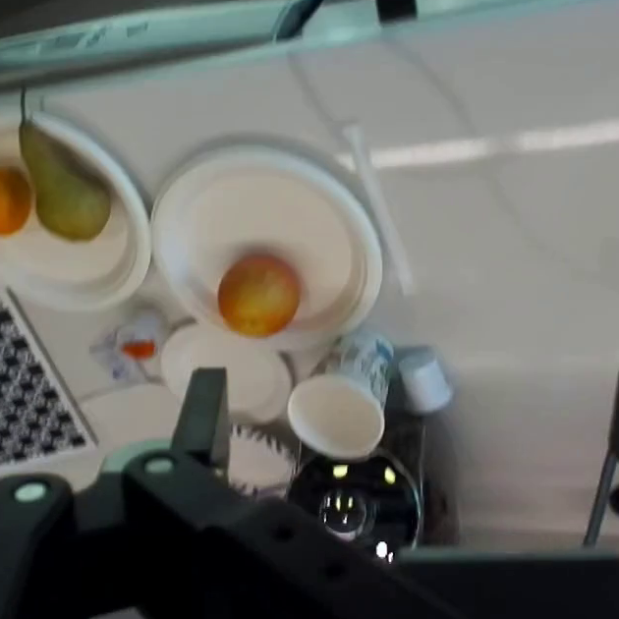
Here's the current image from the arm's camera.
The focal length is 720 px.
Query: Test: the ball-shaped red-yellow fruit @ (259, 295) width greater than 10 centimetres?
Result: no
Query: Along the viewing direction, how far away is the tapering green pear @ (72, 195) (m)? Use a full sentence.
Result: Along the camera's viewing axis, the tapering green pear @ (72, 195) is 0.678 metres out.
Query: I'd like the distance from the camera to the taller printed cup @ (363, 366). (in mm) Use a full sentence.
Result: Along the camera's viewing axis, the taller printed cup @ (363, 366) is 650 millimetres out.
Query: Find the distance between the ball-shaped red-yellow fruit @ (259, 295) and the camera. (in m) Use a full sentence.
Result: The range from the camera to the ball-shaped red-yellow fruit @ (259, 295) is 0.660 metres.
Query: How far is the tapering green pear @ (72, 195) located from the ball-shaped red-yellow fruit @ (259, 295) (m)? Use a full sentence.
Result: A string stretched from the tapering green pear @ (72, 195) to the ball-shaped red-yellow fruit @ (259, 295) would measure 0.202 metres.
